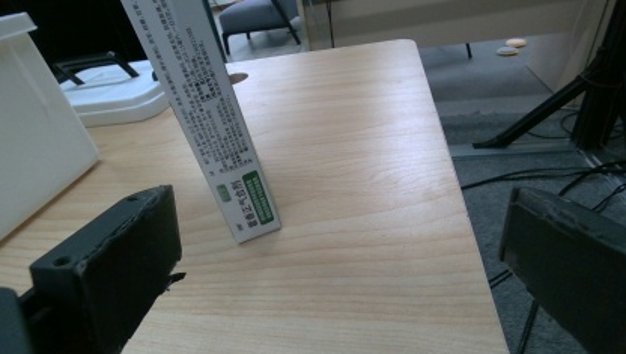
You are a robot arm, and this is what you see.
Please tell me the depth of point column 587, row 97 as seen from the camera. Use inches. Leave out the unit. 42.0
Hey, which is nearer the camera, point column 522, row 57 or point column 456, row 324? point column 456, row 324
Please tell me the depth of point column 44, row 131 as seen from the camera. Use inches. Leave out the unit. 10.0
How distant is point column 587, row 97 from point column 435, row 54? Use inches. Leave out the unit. 48.3
